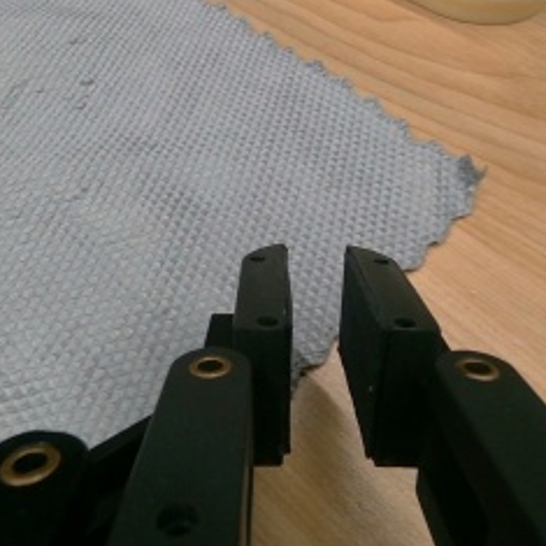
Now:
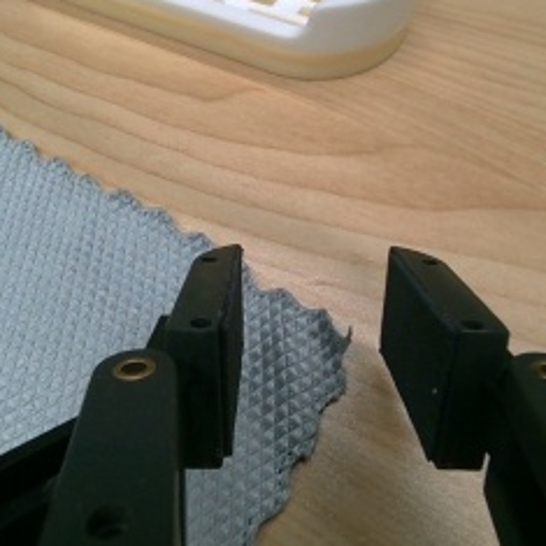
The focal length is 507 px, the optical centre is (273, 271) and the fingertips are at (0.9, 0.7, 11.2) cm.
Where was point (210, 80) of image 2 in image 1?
[382, 7]
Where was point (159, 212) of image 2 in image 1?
[341, 80]
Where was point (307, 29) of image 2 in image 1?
out of view
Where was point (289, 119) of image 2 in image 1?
[442, 44]
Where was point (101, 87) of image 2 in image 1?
out of view
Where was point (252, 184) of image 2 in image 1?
[409, 78]
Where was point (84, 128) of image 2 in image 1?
[283, 20]
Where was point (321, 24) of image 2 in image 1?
out of view
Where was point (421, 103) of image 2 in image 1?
out of view
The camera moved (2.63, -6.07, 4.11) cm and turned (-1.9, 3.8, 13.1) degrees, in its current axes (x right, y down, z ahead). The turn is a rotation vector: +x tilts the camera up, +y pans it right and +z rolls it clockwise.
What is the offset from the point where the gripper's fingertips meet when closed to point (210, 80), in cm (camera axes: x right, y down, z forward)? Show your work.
Same point in image 1: (382, 7)
Lens distortion: small
With the camera's turn undone = (382, 7) rotated by (1.9, -3.8, -13.1) degrees = (284, -27)
Disparity in y = -27 - 80 = -107 px
Pixels from centre = -27 - 271 = -298 px
Depth = (focal length * move down - pixels from centre * move ahead) / disparity = (507 * (-6.07) - (-298) * 4.11) / (-107) = (-3077.49 - (-1224.78)) / (-107) = -1852.71 / (-107) = 17.3 cm
Right of the camera = (x - centre x) * depth / focal length = (210 - 273) * 17.3 / 507 = -2.1 cm
Down from the camera = (y - centre y) * depth / focal length = (80 - 271) * 17.3 / 507 = -6.5 cm
From the fingertips = (right, down, depth) - fingertips = (-2.1, -6.5, 17.3) - (0.9, 0.7, 11.2) = (-3.0, -7.2, 6.1) cm
Is that point where the fingertips would close? no
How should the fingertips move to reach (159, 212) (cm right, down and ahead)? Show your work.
Same point in image 1: (341, 80)
Lens distortion: small
With the camera's turn undone = (341, 80) rotated by (1.9, -3.8, -13.1) degrees = (261, 55)
Disparity in y = 55 - 212 = -157 px
Pixels from centre = 55 - 271 = -216 px
Depth = (focal length * move down - pixels from centre * move ahead) / disparity = (507 * (-6.07) - (-216) * 4.11) / (-157) = (-3077.49 - (-887.76)) / (-157) = -2189.73 / (-157) = 13.9 cm
Right of the camera = (x - centre x) * depth / focal length = (159 - 273) * 13.9 / 507 = -3.1 cm
Down from the camera = (y - centre y) * depth / focal length = (212 - 271) * 13.9 / 507 = -1.6 cm
From the fingertips = (right, down, depth) - fingertips = (-3.1, -1.6, 13.9) - (0.9, 0.7, 11.2) = (-4.0, -2.3, 2.7) cm
Is that point where the fingertips would close? no
